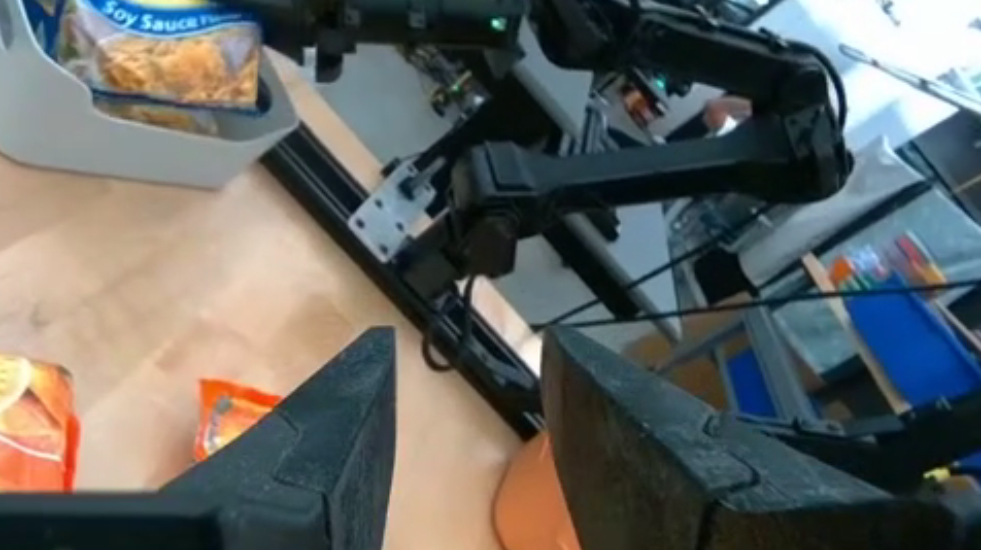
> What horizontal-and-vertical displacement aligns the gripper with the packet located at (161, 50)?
left: 163 mm, up: 29 mm
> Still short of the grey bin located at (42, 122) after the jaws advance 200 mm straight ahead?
yes
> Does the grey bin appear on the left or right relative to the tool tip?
left
